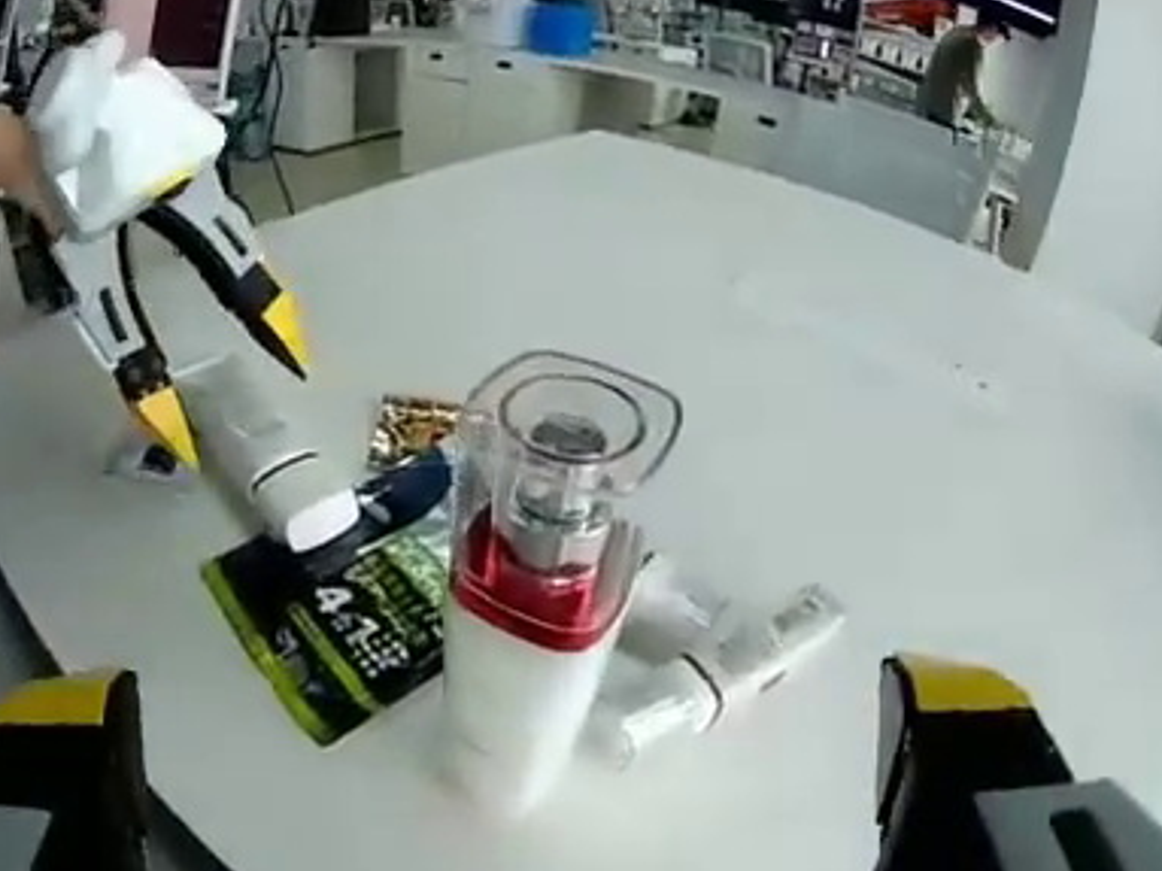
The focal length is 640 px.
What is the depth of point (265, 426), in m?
0.319
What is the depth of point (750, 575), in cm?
29.4
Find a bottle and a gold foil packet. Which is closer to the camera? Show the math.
Bottle: pixel (559, 435), depth ≈ 11.9 cm
Gold foil packet: pixel (411, 426), depth ≈ 36.9 cm
Compare the depths: 11.9 < 36.9
Closer: bottle
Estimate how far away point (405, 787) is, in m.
0.195
